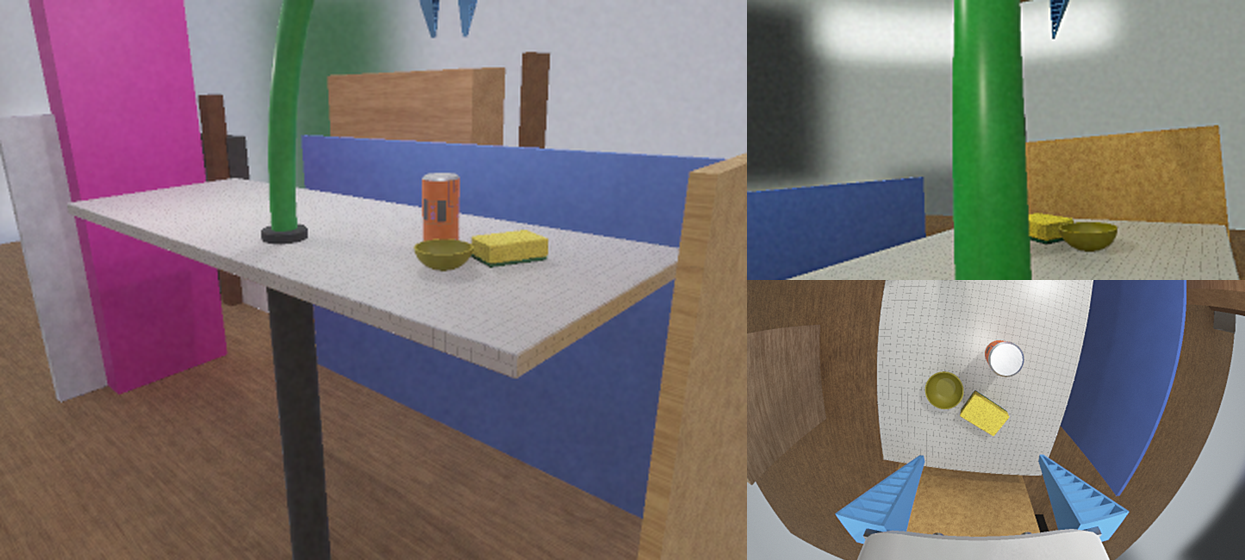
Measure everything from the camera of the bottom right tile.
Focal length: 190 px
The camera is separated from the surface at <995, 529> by 55.2 cm.
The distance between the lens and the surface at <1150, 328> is 45.6 cm.
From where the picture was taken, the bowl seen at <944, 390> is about 45.8 cm away.
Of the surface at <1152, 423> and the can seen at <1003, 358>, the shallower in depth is the can seen at <1003, 358>.
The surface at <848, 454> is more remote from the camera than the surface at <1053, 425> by 83.9 cm.
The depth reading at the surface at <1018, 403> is 49.8 cm.
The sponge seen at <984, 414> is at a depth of 46.2 cm.
